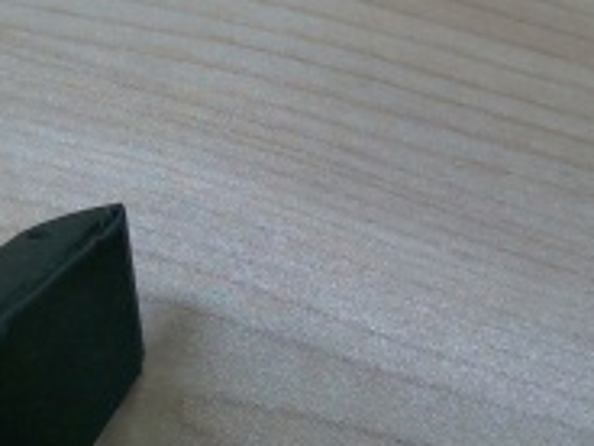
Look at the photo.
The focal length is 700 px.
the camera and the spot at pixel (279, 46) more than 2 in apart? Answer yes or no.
yes
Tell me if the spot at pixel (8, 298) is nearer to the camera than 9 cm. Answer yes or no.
yes
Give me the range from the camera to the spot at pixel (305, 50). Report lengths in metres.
~0.120 m
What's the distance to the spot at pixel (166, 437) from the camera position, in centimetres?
~9.9 cm
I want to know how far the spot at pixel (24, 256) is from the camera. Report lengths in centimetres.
~7.5 cm
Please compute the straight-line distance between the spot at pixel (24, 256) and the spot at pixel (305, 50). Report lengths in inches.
~2.5 in
